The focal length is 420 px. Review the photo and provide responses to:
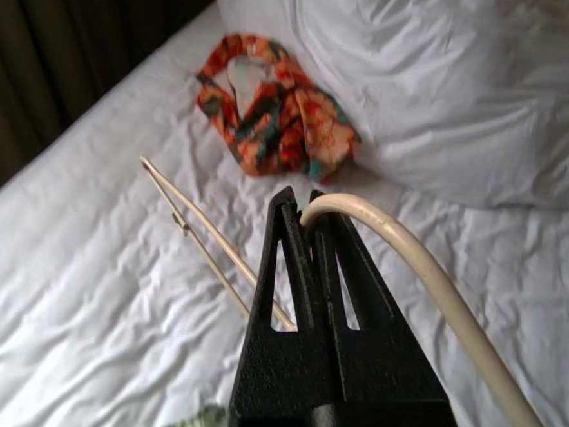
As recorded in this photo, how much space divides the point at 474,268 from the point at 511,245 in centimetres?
10.3

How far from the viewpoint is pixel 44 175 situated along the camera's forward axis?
782mm

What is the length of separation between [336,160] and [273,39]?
1.175 feet

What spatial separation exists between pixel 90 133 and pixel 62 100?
780 mm

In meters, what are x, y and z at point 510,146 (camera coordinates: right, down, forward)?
(0.411, -0.121, 0.763)

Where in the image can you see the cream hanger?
(408, 255)

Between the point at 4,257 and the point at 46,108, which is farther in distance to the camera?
the point at 46,108

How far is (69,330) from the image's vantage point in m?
0.616

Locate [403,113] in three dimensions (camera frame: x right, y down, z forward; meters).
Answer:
(0.221, -0.186, 0.785)

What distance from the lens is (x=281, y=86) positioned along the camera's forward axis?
2.712 ft

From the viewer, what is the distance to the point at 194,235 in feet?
2.409

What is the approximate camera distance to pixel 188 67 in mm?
1019

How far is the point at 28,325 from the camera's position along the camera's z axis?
61.2 centimetres

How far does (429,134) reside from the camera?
2.570 ft

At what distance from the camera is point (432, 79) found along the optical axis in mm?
755

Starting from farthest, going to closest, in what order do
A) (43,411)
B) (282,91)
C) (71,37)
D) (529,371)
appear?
(71,37)
(282,91)
(529,371)
(43,411)

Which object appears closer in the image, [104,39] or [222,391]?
[222,391]

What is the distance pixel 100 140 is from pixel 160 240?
28.3cm
